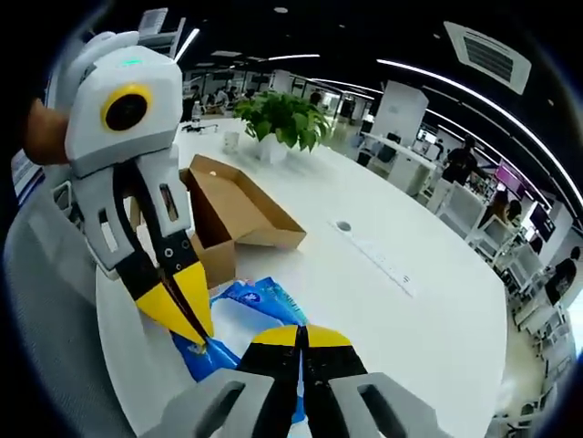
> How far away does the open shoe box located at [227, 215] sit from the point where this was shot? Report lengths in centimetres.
31.1
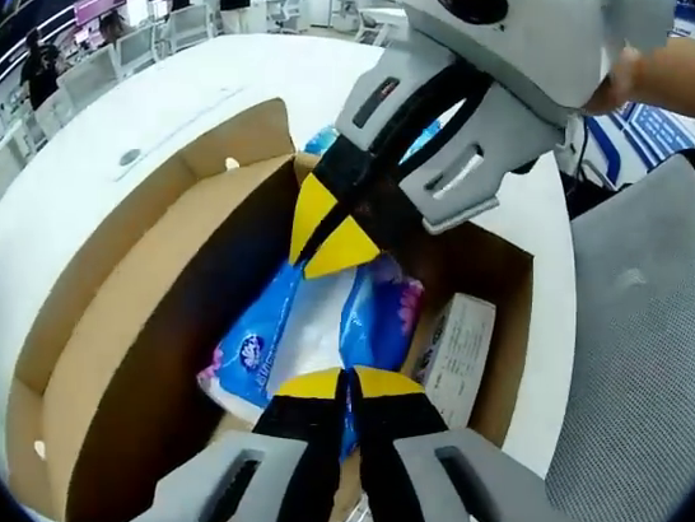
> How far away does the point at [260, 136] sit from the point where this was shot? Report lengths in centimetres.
15.7
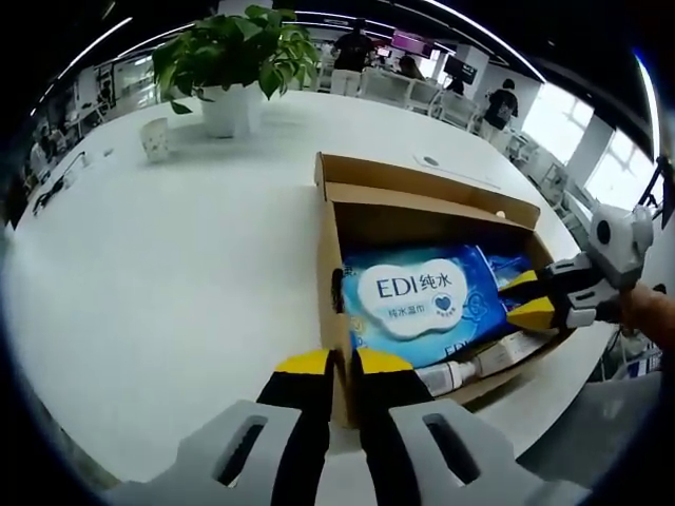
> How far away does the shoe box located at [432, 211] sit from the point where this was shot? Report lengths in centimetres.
19.0
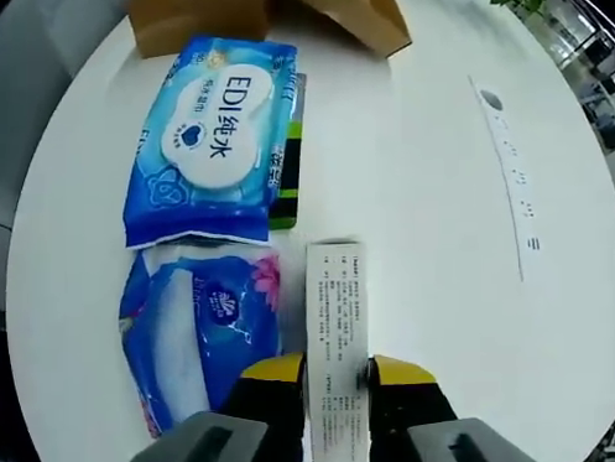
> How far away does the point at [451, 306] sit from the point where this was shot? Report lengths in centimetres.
18.6
